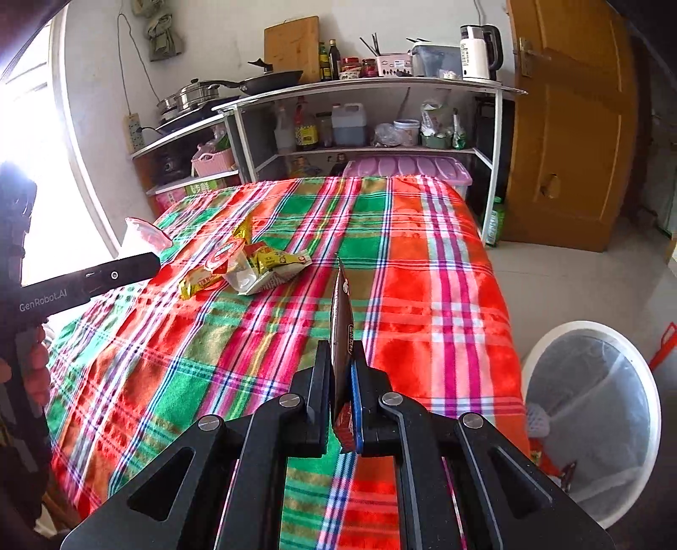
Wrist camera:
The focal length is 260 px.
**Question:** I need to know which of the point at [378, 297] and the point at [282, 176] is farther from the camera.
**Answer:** The point at [282, 176] is the farther one.

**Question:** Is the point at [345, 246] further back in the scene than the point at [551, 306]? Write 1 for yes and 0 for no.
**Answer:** 0

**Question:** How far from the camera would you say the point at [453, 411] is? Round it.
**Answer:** Roughly 0.14 meters from the viewpoint.

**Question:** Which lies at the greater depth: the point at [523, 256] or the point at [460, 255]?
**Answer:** The point at [523, 256].

